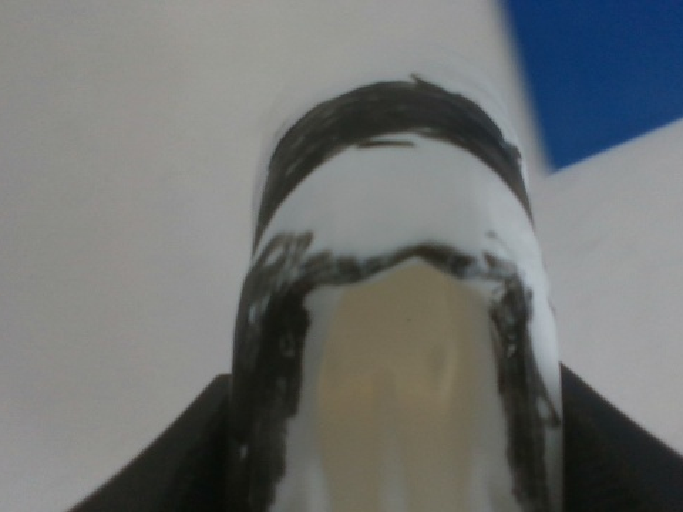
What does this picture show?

A blurry close-up of a rounded white object with rough black markings and a beige area, between two dark gripper parts, over a pale surface with a flat blue shape in the upper right.

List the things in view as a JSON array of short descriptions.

["rounded white object with black markings and a beige area", "flat blue shape", "dark gripper parts", "pale surface"]

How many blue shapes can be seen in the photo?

Just one

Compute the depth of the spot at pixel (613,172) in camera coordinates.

It's roughly 18.1 centimeters from the lens.

